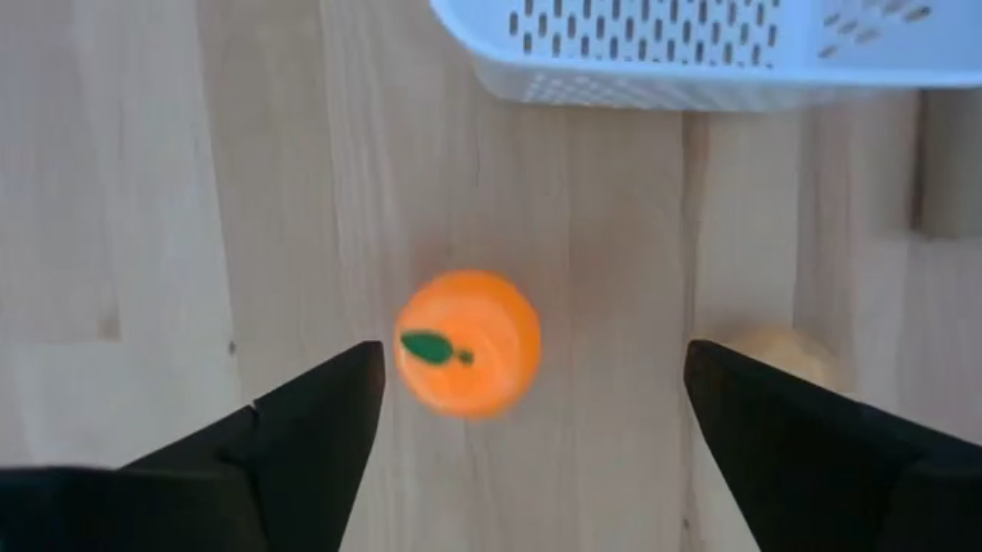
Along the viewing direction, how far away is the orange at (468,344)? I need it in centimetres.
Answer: 16.3 centimetres
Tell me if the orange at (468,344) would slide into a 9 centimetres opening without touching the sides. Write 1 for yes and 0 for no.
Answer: 1
